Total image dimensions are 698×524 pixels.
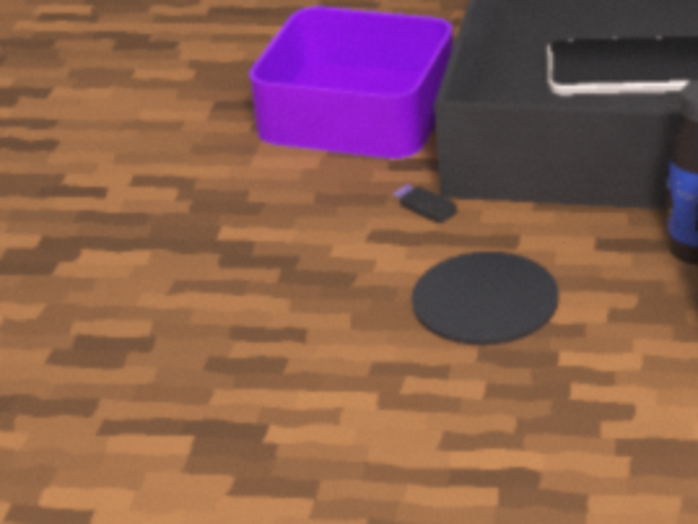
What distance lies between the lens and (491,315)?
1099mm

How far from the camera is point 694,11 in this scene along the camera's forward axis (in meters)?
1.395

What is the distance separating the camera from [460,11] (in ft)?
4.695

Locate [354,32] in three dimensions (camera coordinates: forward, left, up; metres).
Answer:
(1.348, -0.004, 0.175)

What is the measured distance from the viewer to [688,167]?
108.9cm

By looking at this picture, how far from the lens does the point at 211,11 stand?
1464 mm

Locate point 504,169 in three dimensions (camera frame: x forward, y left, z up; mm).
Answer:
(1190, -105, 62)

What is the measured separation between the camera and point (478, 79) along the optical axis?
52.08 inches

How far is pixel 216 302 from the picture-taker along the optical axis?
3.743 ft

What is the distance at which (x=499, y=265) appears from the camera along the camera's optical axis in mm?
1140

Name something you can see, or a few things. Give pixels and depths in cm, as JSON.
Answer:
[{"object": "coaster", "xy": [486, 299], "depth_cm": 111.2}, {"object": "phone", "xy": [647, 63], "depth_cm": 131.8}, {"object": "bin", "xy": [351, 63], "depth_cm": 136.6}]
